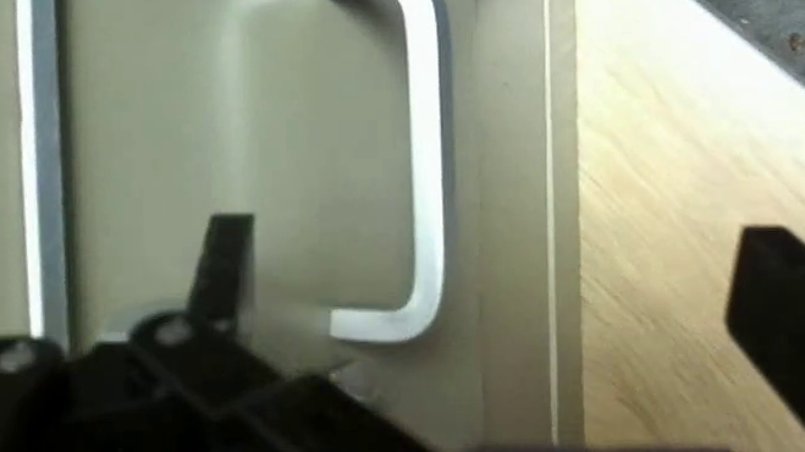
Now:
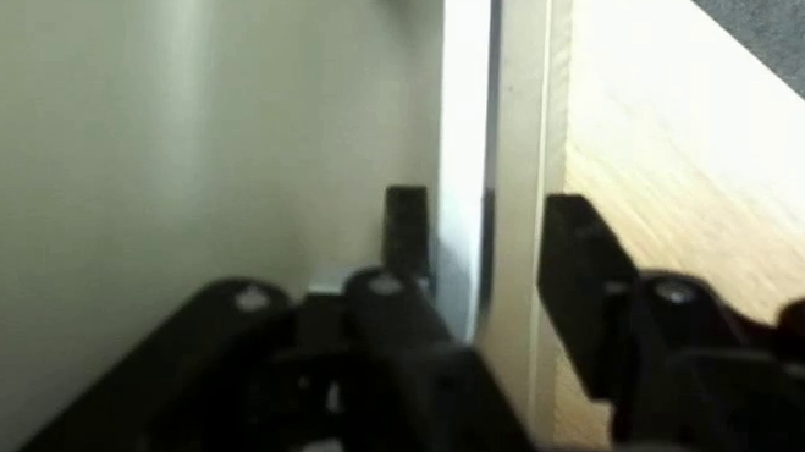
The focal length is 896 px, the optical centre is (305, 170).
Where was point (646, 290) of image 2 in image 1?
on the gripper
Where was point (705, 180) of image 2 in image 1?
[699, 147]
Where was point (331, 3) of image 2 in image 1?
[326, 52]
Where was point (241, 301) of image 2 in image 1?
on the gripper
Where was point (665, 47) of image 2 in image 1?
[658, 33]
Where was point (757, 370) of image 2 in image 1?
on the gripper
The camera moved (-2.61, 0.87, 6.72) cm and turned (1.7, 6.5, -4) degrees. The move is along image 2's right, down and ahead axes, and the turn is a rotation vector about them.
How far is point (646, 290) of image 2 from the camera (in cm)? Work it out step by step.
Same point in image 1: it moves with the camera, so can't triangulate
Depth ~ 12.9 cm
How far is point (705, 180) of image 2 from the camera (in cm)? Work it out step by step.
Same point in image 1: (699, 147)
Lens distortion: small
With the camera's turn undone = (699, 147) rotated by (-1.7, -6.5, 4) degrees = (583, 197)
Parallax in x = 583 - 705 = -122 px
Pixels from centre = 583 - 305 = 278 px
Depth = (focal length * move right - pixels from centre * move ahead) / parallax = (896 * (-2.61) - 278 * 6.72) / (-122) = (-2338.56 - 1868.16) / (-122) = -4206.72 / (-122) = 34.5 cm
